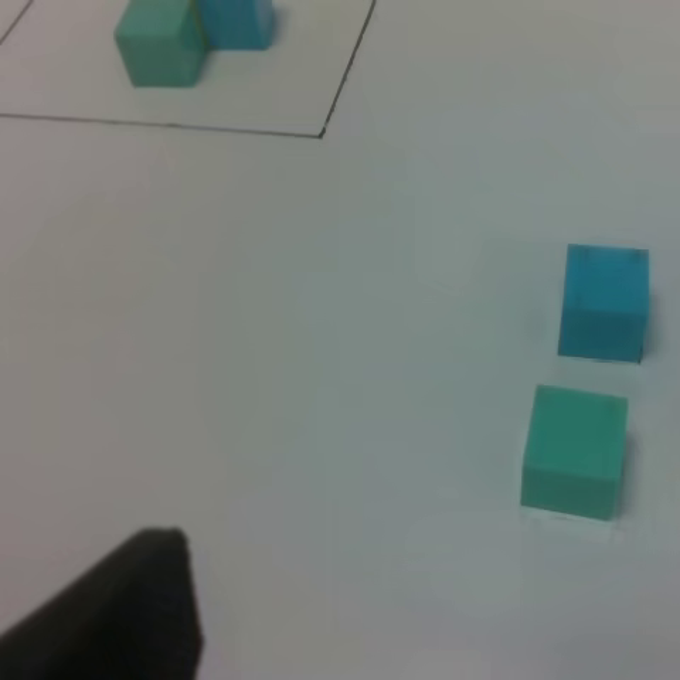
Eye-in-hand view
Along the gripper's pointing direction, how far is the fingertip plane from the teal-green block at (574, 451)? Round it. ~21 cm
Is the loose blue block at (605, 301) beyond where the jaws end up after a 50 cm advance along their pointing direction? Return a boolean. false
Is my end effector aligned on the loose blue block at (605, 301) inside 4 cm? Return a boolean. false
